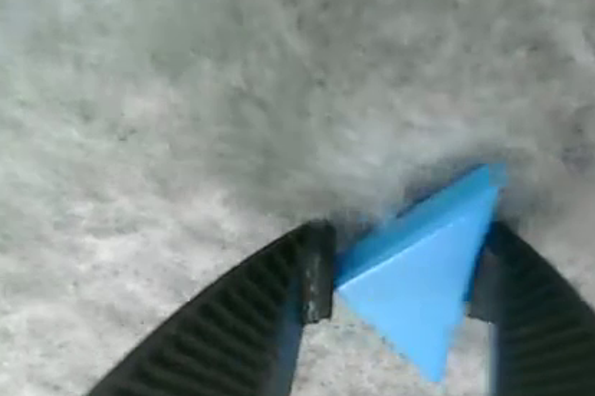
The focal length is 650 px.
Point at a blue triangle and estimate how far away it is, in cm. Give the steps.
Pixel: (417, 277)
Opposite edges: (361, 240), (473, 274)
Size in the image = sqrt((473 - 361)**2 + (274 - 240)**2) = 117 px
Real size ~ 2.0 cm
Distance = focal length * real size / size in the image = 650 * 2.0 / 117 = 11.1 cm
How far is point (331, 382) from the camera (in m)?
0.13
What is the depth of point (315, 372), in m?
0.13
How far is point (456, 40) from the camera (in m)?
0.10
